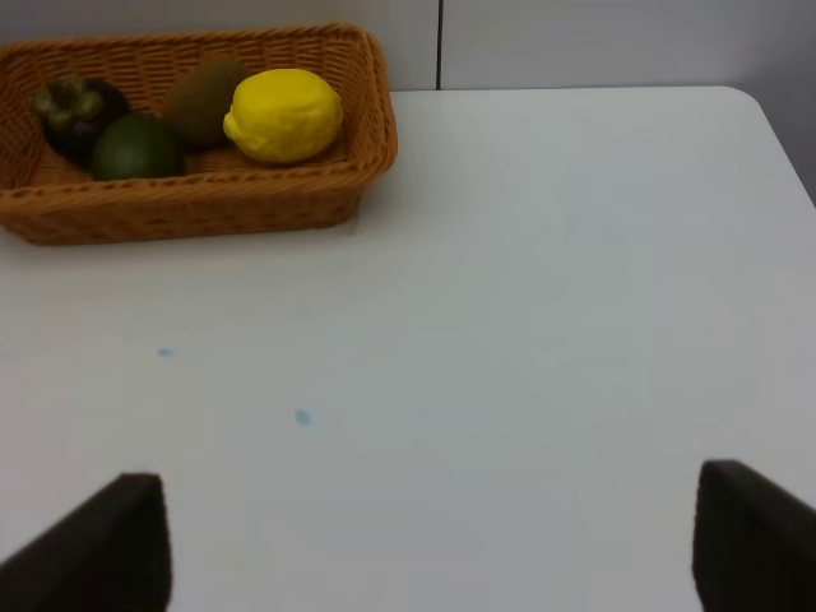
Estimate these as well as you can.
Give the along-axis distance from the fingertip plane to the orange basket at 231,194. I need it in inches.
about 14.8 inches
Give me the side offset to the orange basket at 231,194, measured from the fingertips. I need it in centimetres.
left by 11.2 centimetres
